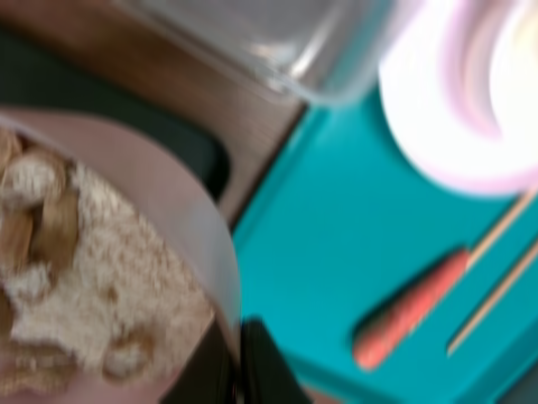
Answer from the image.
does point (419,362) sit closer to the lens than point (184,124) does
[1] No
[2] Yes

[1]

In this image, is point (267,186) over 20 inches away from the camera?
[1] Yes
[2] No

[2]

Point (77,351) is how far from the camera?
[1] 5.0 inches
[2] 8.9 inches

[1]

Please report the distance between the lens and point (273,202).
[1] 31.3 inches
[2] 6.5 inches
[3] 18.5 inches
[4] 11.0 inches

[4]

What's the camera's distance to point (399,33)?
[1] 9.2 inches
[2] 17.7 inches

[1]

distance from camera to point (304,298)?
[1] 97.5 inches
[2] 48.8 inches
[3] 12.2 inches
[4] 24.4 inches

[3]

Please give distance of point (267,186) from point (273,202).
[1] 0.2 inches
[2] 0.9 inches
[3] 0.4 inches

[2]

